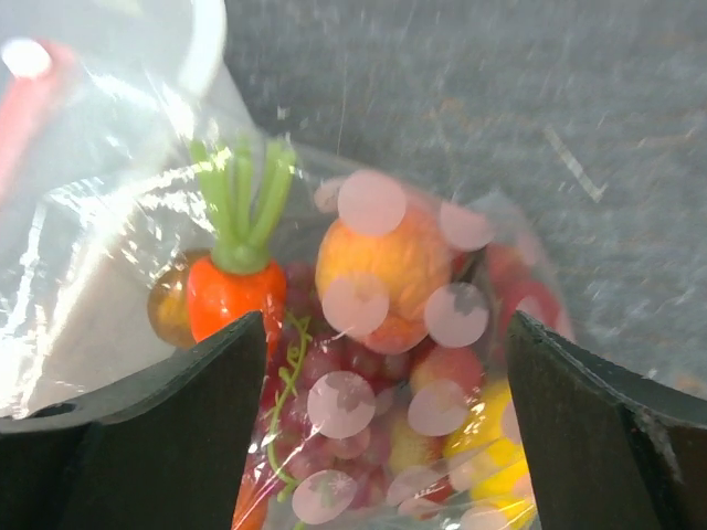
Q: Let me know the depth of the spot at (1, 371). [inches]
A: 7.7 in
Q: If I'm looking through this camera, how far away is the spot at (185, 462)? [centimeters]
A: 9.3 cm
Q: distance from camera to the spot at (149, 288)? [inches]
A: 9.2 in
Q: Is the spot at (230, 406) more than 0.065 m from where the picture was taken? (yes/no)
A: yes
